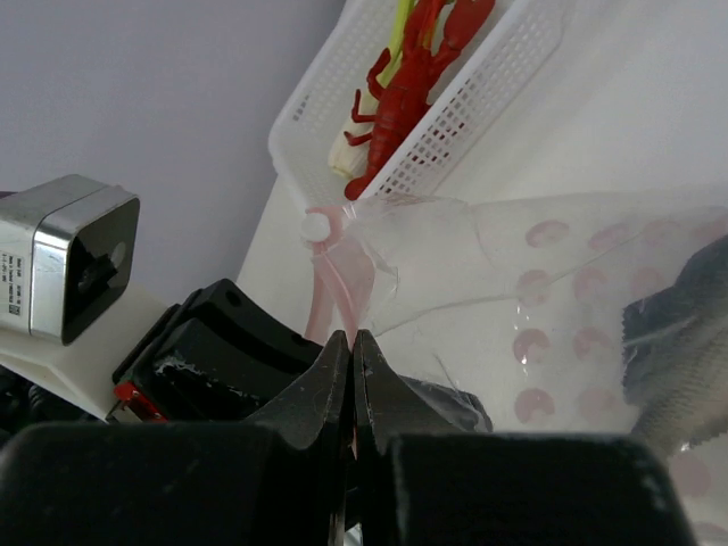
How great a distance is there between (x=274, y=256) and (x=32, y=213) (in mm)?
600

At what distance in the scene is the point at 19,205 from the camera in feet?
0.40

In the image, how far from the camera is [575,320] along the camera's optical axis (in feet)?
1.24

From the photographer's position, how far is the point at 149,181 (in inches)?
28.70

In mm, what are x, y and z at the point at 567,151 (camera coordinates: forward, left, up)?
(411, -188, 116)

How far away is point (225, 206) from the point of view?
0.82 metres

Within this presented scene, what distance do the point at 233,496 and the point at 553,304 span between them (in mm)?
405

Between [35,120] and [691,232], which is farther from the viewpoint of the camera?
[35,120]

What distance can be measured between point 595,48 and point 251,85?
0.58 meters

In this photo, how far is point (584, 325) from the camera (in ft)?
1.22

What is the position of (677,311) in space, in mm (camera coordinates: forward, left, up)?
(328, -234, -26)

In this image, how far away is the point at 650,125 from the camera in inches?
14.33

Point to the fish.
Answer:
(681, 363)

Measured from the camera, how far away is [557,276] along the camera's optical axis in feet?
1.31

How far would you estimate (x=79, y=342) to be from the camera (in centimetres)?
14.5

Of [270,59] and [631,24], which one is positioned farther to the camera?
[270,59]

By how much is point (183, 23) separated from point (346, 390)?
0.80 metres

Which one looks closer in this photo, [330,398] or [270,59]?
[330,398]

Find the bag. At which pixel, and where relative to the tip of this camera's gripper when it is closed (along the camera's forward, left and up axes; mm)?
(547,283), offset (254, -170, 14)
